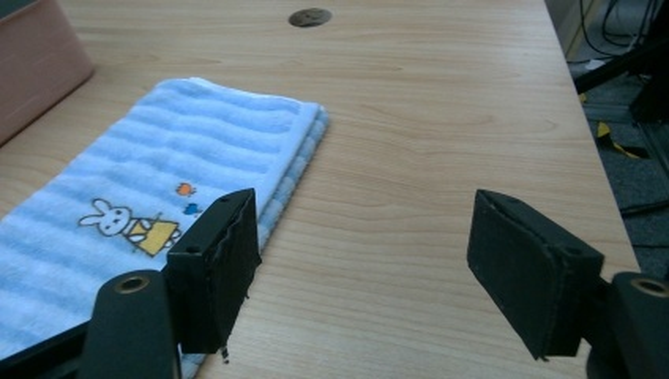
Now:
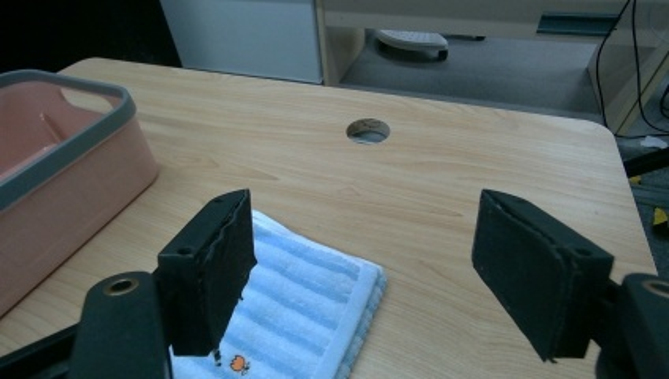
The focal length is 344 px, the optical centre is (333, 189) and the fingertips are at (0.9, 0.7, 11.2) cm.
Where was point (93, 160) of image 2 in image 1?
[12, 33]
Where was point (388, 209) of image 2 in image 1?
[331, 71]
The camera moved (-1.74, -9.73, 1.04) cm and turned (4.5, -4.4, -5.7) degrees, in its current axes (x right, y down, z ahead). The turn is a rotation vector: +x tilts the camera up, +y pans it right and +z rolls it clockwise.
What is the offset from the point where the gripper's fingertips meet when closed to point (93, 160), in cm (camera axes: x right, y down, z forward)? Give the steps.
Match in image 1: (12, 33)
Lens distortion: small
Corrected for the turn = (12, 33) rotated by (-4.5, 4.4, 5.7) degrees = (81, 46)
Shift in y = 46 - 160 = -114 px
Pixels from centre = 46 - 189 = -143 px
Depth = (focal length · move down - pixels from centre · move ahead) / shift = (344 · (-9.73) - (-143) · 1.04) / (-114) = (-3347.12 - (-148.72)) / (-114) = -3198.4 / (-114) = 28.1 cm
Right of the camera ≈ -19.8 cm
Down from the camera ≈ -2.4 cm
From the fingertips = (right, down, depth) - fingertips = (-19.8, -2.4, 28.1) - (0.9, 0.7, 11.2) = (-20.7, -3.1, 16.9) cm
Between the fingers? no
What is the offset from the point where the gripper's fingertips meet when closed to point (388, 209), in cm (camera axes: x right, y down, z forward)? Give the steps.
Match in image 1: (331, 71)
Lens distortion: small
Corrected for the turn = (331, 71) rotated by (-4.5, 4.4, 5.7) degrees = (367, 102)
Shift in y = 102 - 209 = -107 px
Pixels from centre = 102 - 189 = -87 px
Depth = (focal length · move down - pixels from centre · move ahead) / shift = (344 · (-9.73) - (-87) · 1.04) / (-107) = (-3347.12 - (-90.48)) / (-107) = -3256.64 / (-107) = 30.4 cm
Right of the camera = (x - centre x) · depth / focal length = (388 - 333) · 30.4 / 344 = 4.9 cm
Down from the camera = (y - centre y) · depth / focal length = (209 - 189) · 30.4 / 344 = 1.8 cm
From the fingertips = (right, down, depth) - fingertips = (4.9, 1.8, 30.4) - (0.9, 0.7, 11.2) = (4.0, 1.1, 19.2) cm
Between the fingers? no
